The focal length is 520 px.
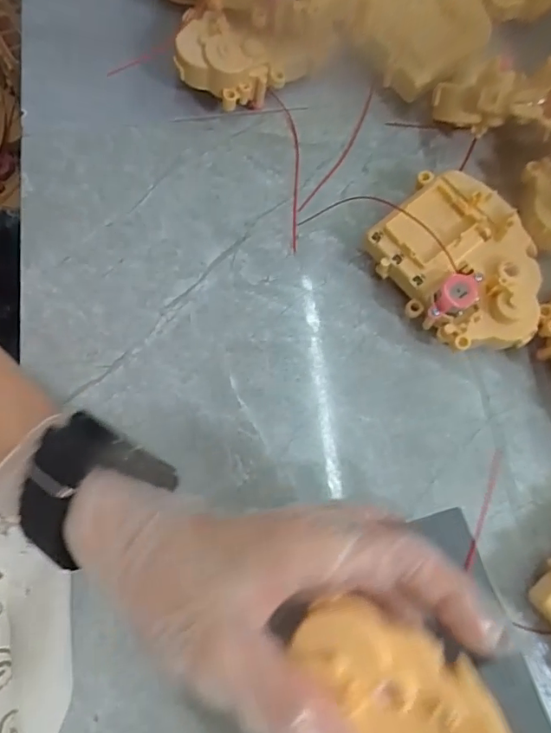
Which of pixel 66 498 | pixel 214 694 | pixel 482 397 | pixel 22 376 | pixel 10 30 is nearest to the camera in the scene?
pixel 214 694

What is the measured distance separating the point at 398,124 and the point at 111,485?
282 mm

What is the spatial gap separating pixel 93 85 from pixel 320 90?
15.6 centimetres

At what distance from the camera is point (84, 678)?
25.6cm

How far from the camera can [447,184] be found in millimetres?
292

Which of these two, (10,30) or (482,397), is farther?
(10,30)

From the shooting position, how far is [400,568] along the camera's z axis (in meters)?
0.18

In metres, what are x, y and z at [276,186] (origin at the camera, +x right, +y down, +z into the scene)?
(0.001, -0.112, 0.325)

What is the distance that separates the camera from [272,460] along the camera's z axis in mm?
286

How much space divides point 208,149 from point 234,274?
8.6 cm

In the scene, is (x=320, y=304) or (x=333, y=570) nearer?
(x=333, y=570)

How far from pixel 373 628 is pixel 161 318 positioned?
0.653 ft

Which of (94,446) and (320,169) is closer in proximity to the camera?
(94,446)

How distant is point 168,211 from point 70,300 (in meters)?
0.08

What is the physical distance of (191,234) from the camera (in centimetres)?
31.7

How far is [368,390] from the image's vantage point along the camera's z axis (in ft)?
0.97

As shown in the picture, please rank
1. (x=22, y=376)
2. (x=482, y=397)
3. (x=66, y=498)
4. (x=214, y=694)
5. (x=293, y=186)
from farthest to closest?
(x=293, y=186) > (x=482, y=397) > (x=22, y=376) > (x=66, y=498) > (x=214, y=694)

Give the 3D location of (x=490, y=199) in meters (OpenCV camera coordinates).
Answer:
(0.117, -0.091, 0.284)

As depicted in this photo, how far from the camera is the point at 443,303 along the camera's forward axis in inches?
10.62

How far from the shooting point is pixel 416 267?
284 millimetres

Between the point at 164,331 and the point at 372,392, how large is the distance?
4.89 inches

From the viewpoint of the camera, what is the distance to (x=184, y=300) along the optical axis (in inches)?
12.06

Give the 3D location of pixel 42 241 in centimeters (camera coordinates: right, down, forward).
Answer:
(-14.2, -7.6, 32.0)
